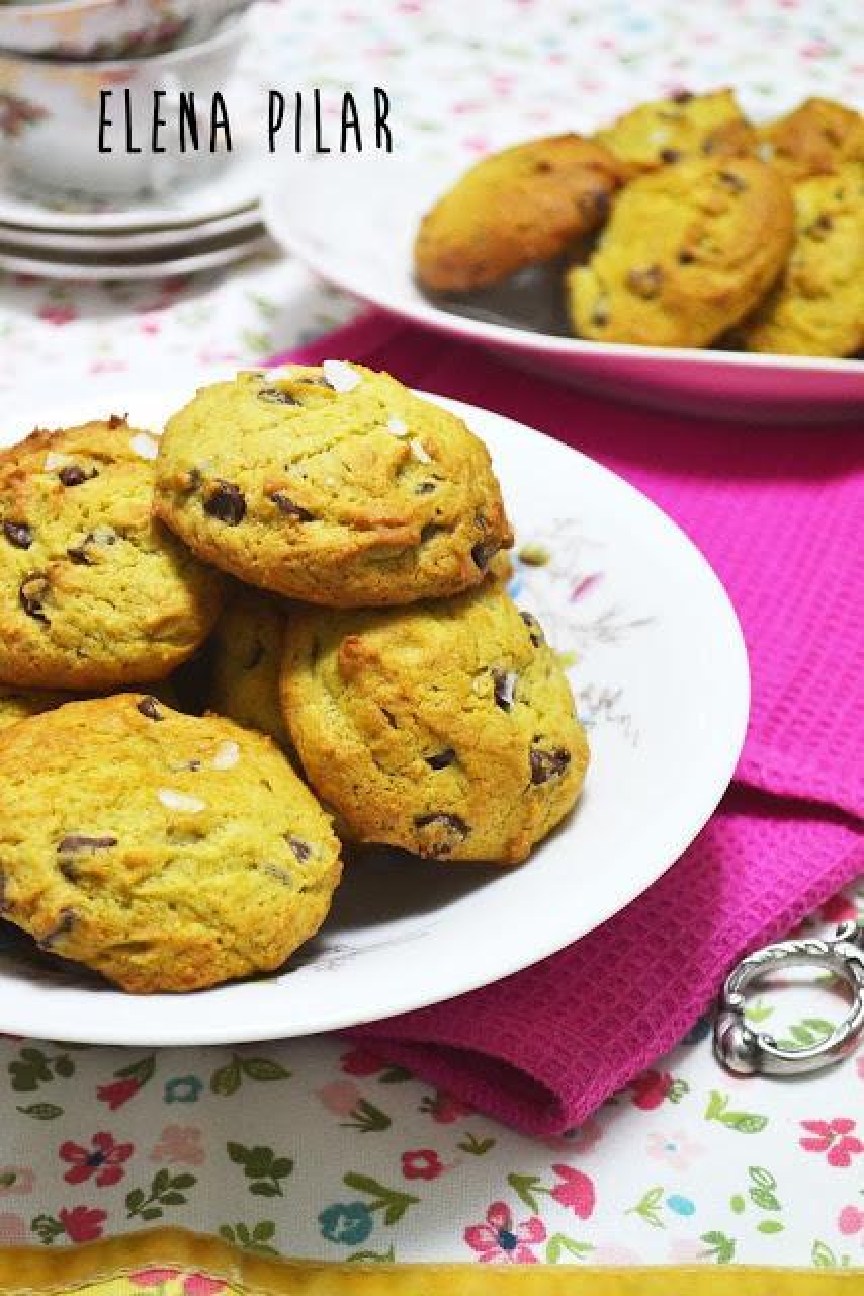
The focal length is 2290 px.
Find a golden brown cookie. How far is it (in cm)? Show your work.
Position in the image: (332, 487)
Edge pixels: (162, 450), (506, 523)
Size in the image = sqrt((506 - 162)^2 + (523 - 450)^2) = 352 px
Actual size: about 7.3 cm
Depth = focal length * actual size / size in the image = 2290 * 7.3 / 352 = 47.5 cm
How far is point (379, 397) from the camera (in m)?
0.494
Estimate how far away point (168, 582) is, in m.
0.482
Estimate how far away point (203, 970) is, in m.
0.440
